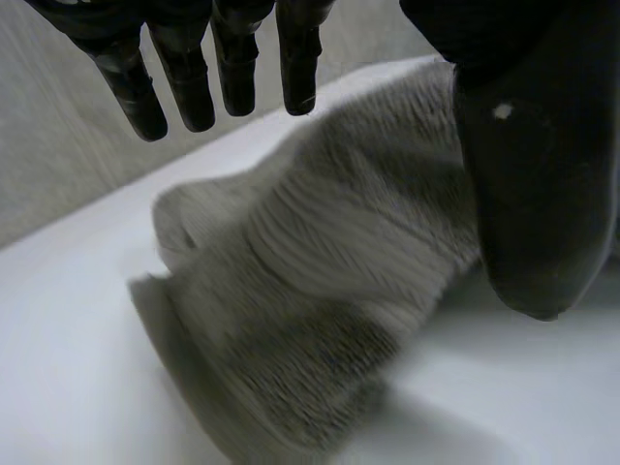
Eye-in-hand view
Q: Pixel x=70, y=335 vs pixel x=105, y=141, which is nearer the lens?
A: pixel x=70, y=335
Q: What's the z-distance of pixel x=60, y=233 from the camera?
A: 493 millimeters
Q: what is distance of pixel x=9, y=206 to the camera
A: 500 millimeters
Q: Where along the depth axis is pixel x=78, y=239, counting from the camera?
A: 465 millimeters
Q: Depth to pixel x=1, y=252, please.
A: 492 millimeters
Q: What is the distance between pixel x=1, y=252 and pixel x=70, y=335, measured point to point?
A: 276 millimeters
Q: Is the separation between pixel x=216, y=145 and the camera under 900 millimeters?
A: yes
